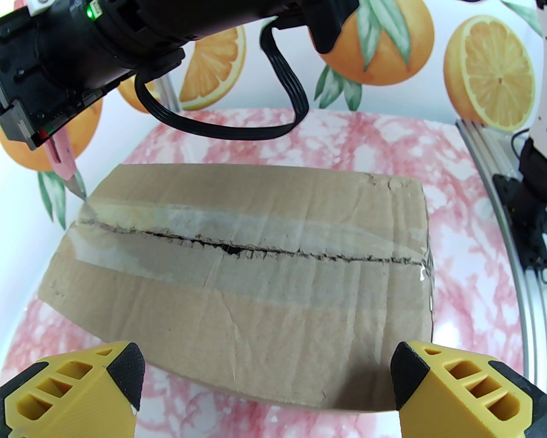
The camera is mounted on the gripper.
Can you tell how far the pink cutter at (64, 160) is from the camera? 15.0 cm
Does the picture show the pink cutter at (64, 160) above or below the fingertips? above
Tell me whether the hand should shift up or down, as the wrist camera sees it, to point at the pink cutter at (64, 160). up
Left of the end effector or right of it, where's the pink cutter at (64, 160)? left
